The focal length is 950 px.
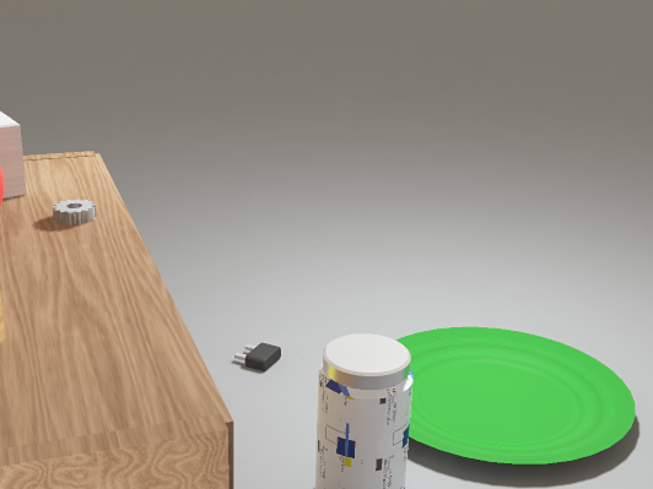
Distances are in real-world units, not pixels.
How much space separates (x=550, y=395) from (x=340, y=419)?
12.24 inches

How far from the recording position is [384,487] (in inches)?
29.69

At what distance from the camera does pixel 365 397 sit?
28.34 inches

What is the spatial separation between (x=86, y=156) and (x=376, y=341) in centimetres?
26.9

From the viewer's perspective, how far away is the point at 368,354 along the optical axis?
29.27 inches

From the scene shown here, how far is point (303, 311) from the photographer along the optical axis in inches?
44.47

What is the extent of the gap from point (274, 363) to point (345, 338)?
0.830 feet

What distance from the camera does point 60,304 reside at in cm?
44.3

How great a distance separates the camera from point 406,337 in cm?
103.3

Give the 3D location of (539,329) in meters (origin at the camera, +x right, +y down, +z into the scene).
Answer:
(0.246, 0.098, 1.106)

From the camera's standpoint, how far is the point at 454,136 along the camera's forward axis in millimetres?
1900

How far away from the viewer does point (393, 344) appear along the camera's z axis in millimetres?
760

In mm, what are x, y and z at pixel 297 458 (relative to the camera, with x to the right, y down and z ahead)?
(-26, 191, 846)
